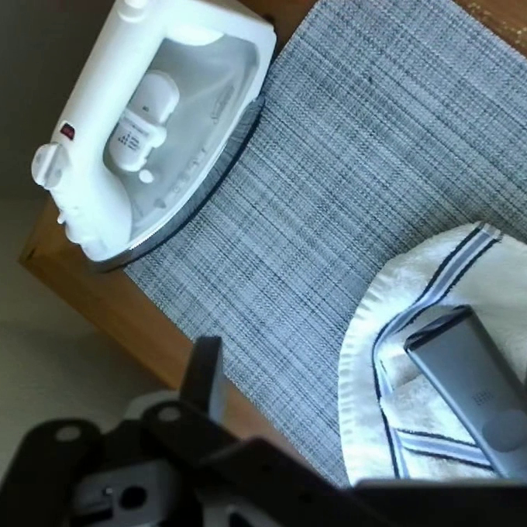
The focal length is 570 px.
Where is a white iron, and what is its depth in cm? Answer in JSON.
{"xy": [169, 84], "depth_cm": 41.8}
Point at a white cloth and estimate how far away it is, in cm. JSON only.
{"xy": [472, 266], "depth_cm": 39.8}
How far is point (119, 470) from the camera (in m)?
0.11
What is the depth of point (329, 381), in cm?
46.2
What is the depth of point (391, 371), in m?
0.42
